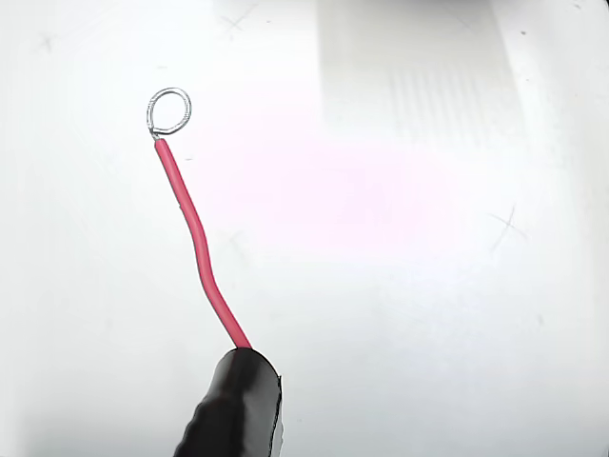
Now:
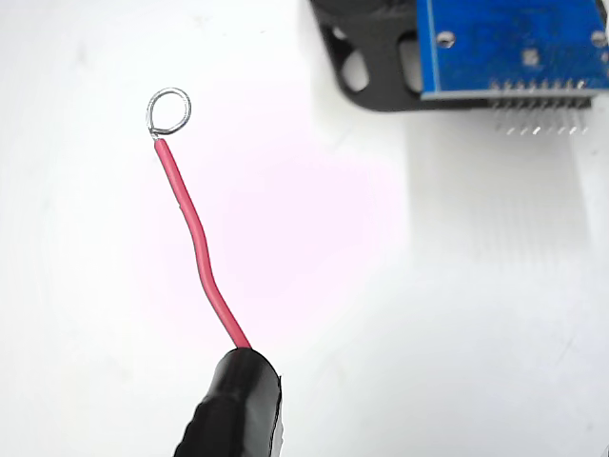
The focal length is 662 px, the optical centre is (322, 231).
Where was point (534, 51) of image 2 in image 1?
out of view
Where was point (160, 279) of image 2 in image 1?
[52, 153]
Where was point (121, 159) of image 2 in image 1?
[18, 40]
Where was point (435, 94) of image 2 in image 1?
out of view
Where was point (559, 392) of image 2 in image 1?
[511, 266]
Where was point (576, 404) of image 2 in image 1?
[532, 279]
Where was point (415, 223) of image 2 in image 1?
[336, 86]
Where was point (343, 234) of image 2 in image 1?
[256, 98]
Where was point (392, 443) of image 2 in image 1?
[322, 324]
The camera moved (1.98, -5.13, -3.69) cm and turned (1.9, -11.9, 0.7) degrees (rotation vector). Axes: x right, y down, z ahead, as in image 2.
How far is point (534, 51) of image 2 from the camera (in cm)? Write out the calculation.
Match in image 1: out of view, so can't triangulate
Depth by eye ≈ 24.8 cm
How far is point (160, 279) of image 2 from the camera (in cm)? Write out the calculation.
Match in image 1: (52, 153)
Lens distortion: too large to triangulate
Depth by eye ≈ 34.0 cm
